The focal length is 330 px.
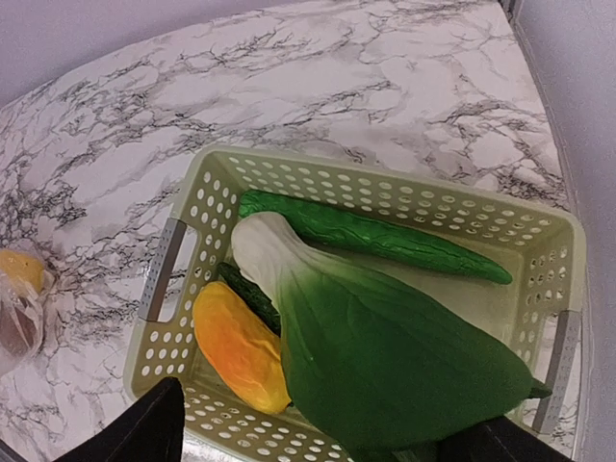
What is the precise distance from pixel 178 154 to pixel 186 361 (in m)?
0.228

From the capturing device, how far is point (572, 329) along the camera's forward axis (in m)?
0.152

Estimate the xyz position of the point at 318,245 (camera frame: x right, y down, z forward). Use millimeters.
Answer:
(15, 15, 284)

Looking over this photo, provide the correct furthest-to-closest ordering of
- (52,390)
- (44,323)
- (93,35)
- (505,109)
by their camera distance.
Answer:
(93,35) → (44,323) → (52,390) → (505,109)

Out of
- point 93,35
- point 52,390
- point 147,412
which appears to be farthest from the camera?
point 93,35

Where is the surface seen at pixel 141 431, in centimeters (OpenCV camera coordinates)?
(-3.8, 4.9, 6.4)

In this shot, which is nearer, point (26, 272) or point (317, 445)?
point (317, 445)

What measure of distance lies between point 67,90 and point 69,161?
0.646 feet

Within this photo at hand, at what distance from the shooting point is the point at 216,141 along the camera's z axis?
35.4 cm

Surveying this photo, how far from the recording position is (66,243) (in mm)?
369

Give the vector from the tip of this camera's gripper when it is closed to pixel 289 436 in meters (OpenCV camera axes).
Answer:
(-0.009, 0.105, 0.124)

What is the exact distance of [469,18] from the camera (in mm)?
336

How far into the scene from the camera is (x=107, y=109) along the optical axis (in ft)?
1.407

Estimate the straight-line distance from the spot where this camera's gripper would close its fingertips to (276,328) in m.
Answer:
0.159

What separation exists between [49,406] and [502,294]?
0.537 m

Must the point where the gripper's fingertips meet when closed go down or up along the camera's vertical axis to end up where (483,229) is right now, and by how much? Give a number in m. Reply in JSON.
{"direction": "up", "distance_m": 0.051}

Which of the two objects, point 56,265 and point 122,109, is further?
point 122,109

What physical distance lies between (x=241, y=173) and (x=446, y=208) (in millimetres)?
167

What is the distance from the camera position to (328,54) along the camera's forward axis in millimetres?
359

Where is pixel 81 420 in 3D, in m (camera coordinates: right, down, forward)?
(-0.263, 0.230, 0.292)

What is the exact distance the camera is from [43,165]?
437 millimetres

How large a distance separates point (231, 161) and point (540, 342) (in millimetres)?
274

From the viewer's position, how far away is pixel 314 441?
0.220 m

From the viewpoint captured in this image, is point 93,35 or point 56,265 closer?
point 56,265

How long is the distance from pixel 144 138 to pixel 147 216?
113 mm

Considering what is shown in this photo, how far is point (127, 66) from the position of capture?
0.452m

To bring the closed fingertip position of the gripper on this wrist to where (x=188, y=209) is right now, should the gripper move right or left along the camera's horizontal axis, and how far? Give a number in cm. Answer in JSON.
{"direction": "left", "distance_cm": 8.7}
